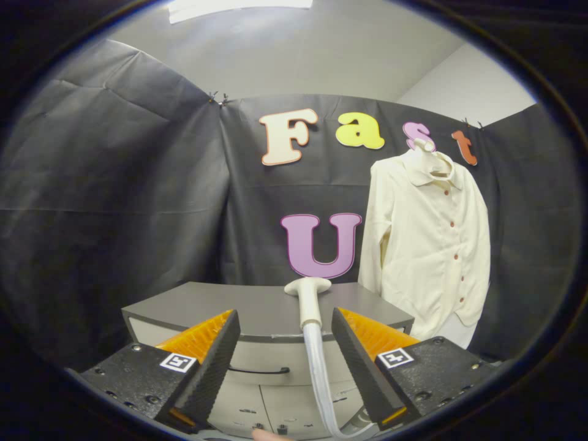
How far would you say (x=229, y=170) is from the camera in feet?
2.576

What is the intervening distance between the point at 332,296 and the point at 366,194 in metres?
0.527

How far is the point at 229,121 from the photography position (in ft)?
2.799

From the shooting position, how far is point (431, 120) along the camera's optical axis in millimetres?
870

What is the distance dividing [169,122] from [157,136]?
0.097 meters

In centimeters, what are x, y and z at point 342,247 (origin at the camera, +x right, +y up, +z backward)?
(18.8, -11.7, -75.2)

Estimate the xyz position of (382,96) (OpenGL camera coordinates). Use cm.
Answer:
(128.3, 206.4, -214.5)

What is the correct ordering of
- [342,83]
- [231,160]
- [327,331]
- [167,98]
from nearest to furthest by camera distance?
[327,331], [167,98], [231,160], [342,83]

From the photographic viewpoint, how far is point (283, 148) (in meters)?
0.820

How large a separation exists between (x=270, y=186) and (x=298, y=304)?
564 mm

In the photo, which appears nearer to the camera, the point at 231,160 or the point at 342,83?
the point at 231,160

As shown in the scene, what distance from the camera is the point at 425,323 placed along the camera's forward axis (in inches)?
14.07

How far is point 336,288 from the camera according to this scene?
48.3 centimetres

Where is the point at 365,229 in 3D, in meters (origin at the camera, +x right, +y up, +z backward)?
(0.187, -0.027, -0.502)

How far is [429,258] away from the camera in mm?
399

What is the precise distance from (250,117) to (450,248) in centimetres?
101.9

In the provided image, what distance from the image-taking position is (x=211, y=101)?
0.782m

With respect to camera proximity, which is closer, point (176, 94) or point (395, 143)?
point (176, 94)

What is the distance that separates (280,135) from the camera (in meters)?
0.829

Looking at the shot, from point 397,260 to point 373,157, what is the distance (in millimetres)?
607

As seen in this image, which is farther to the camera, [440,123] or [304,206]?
[440,123]

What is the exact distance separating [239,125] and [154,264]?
78.9 centimetres

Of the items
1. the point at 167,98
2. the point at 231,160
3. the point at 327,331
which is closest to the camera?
the point at 327,331
